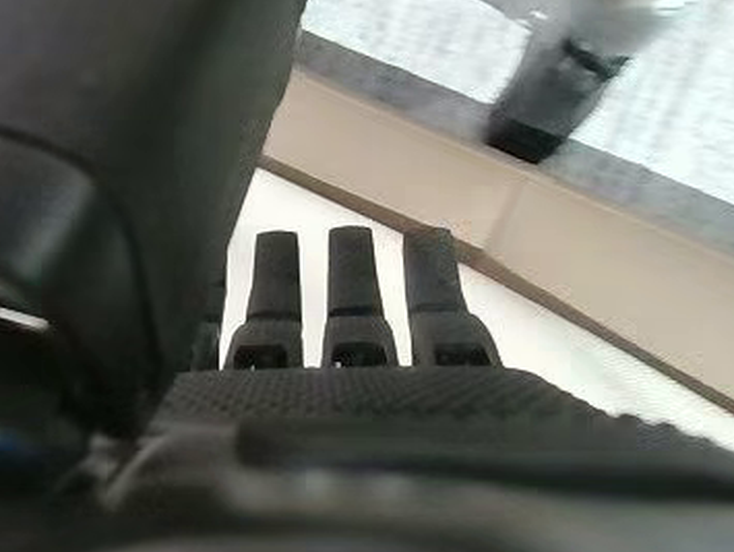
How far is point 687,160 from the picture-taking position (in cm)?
65.2

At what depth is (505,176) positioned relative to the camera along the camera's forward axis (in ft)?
1.41

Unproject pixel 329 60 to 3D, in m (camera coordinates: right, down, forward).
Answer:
(-0.040, -0.239, 0.677)

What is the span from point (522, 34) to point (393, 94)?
0.441ft

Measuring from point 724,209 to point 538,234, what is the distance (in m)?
0.33

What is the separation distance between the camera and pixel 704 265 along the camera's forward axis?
418mm

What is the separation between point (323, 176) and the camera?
463 mm

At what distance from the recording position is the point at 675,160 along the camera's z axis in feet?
2.14

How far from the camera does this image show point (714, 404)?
0.41 meters

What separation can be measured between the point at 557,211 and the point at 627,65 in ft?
0.99

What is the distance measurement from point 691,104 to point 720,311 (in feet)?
1.00

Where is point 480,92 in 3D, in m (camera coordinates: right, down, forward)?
(0.115, -0.190, 0.655)

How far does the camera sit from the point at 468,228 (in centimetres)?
42.7

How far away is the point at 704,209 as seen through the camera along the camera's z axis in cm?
66.0

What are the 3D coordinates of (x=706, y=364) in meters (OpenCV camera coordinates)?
(0.193, 0.049, 0.413)

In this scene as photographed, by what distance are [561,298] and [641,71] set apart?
1.112ft

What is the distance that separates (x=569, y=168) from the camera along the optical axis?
0.67 m
